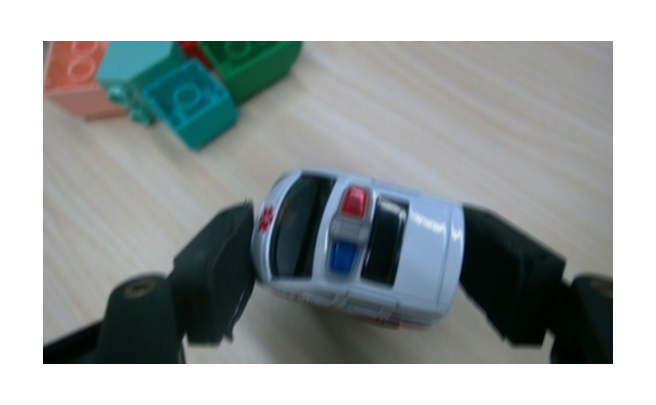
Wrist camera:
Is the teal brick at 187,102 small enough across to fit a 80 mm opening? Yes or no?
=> yes
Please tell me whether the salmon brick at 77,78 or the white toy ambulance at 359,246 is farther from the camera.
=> salmon brick
